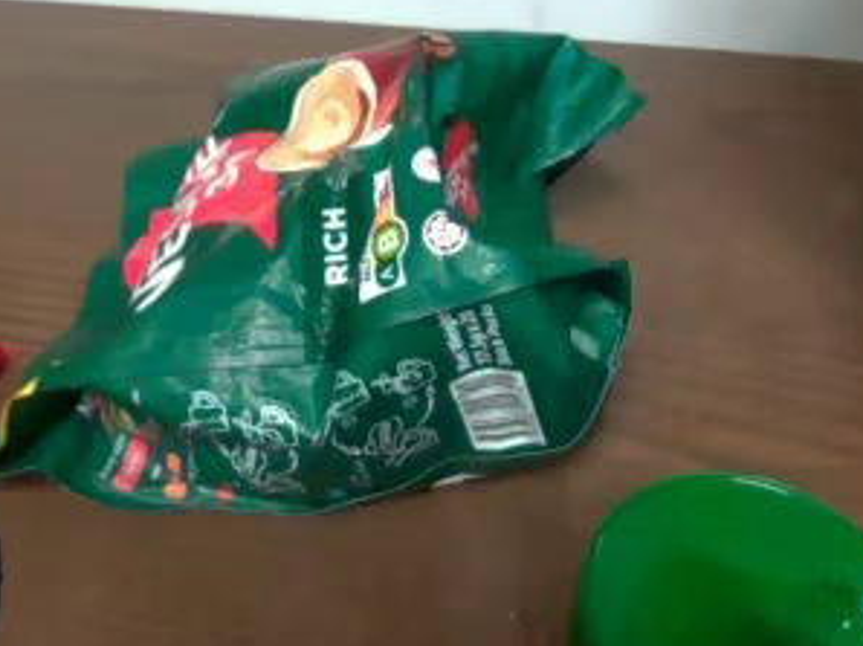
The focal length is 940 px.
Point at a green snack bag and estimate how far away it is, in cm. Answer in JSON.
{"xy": [340, 346], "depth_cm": 27.2}
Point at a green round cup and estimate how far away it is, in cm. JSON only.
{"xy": [739, 627], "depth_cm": 18.0}
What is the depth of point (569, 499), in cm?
30.7
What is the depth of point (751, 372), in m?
0.357
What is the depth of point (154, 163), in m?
0.448
